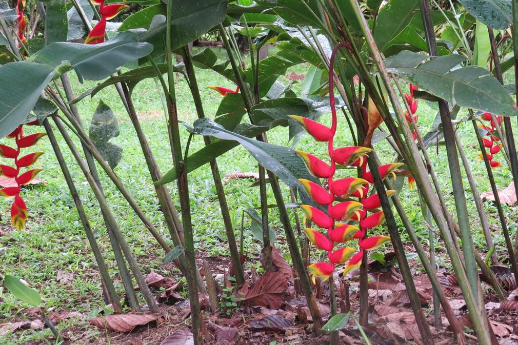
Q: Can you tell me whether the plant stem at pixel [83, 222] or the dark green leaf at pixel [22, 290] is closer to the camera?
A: The dark green leaf
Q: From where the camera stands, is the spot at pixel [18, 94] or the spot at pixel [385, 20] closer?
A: The spot at pixel [18, 94]
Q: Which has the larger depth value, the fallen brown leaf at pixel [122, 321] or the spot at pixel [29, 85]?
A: The fallen brown leaf at pixel [122, 321]
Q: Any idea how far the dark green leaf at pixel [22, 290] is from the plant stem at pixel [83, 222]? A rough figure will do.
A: 0.5m
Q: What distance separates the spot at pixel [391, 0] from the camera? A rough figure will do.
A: 1.9m
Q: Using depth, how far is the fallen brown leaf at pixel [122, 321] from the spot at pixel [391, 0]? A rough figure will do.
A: 1.3m
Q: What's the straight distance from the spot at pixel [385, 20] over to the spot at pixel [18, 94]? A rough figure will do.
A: 0.9m
